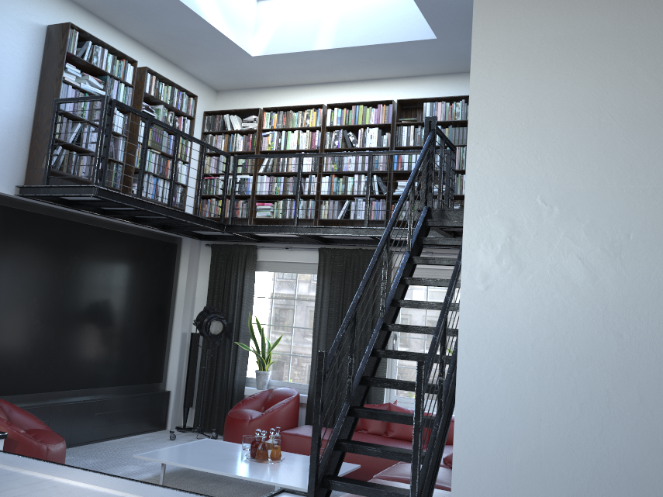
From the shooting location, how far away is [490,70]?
322cm

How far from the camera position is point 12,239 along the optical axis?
642 cm

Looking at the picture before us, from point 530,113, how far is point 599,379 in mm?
1185

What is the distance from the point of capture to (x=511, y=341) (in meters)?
3.04

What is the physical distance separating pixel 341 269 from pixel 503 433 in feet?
17.5

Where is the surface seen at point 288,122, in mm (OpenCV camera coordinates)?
(-549, -1590, 8610)

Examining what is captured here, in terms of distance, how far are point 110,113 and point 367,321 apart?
371 centimetres

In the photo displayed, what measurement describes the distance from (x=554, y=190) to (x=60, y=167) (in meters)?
5.01

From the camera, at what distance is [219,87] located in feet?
30.3

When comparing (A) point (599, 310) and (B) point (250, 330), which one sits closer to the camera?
(A) point (599, 310)

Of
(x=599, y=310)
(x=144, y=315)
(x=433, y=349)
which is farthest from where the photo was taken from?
(x=144, y=315)

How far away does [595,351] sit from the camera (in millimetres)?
2909

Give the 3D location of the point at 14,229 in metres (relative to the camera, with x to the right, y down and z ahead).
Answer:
(-3.02, -0.18, 6.44)

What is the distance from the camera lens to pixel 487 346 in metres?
3.08

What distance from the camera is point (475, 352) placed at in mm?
3092

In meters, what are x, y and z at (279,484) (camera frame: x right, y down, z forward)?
(-0.41, 1.83, 5.44)

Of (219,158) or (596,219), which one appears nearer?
(596,219)

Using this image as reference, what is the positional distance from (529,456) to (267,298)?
612 cm

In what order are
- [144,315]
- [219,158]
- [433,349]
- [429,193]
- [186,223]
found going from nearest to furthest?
[433,349] < [429,193] < [186,223] < [144,315] < [219,158]

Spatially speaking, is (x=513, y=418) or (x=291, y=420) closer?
(x=513, y=418)

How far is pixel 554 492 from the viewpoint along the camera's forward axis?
291 cm

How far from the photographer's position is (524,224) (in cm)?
308

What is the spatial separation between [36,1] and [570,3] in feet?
17.3
